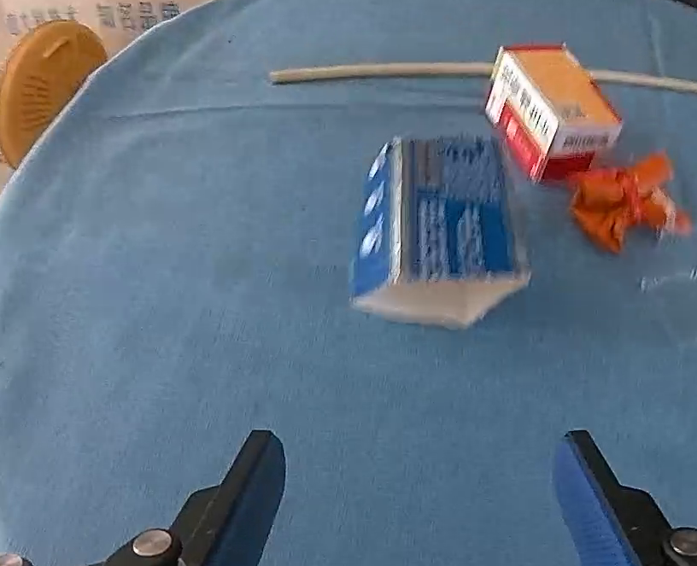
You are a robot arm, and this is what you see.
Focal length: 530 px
The spot at 116,275 is how far from the camera? Use centimetres. Answer: 24.0
Tell me the distance from the viewpoint to the spot at 458,556. Use centimetres. Answer: 16.3
The spot at 428,543 and the spot at 629,331: which one is nearer to the camera? Answer: spot at 428,543
I'd like the distance from the camera to the spot at 538,306. Use centimetres. Answer: 22.5
distance camera the spot at 538,142
Use centimetres. Answer: 26.8
what depth is the spot at 621,161 at
Use centimetres. Answer: 29.0
